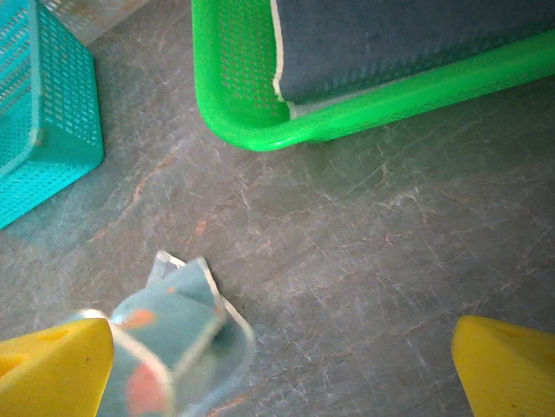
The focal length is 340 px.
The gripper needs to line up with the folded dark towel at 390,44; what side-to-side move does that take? For the folded dark towel at 390,44: 8.2 centimetres to the right.
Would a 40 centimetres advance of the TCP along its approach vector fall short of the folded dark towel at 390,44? nope
